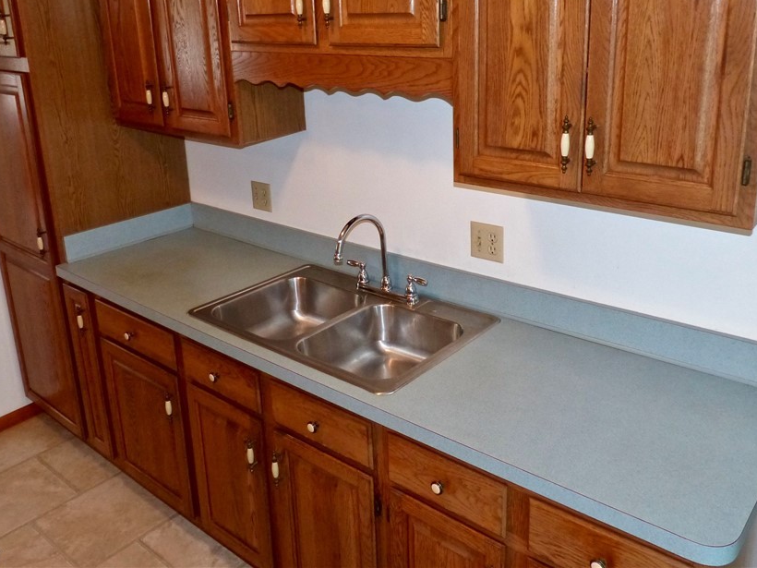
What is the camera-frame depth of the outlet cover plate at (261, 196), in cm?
273.7
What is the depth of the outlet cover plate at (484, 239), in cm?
208.4
